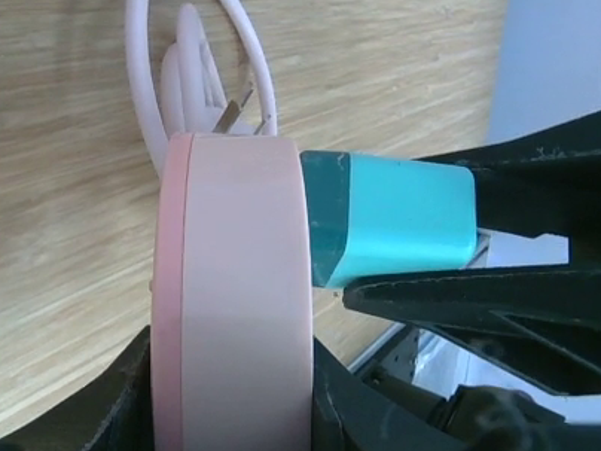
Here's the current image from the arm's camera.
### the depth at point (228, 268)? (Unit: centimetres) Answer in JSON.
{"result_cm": 10.1}

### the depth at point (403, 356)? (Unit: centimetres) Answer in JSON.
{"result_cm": 54.5}

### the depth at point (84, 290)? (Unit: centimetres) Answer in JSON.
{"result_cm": 22.9}

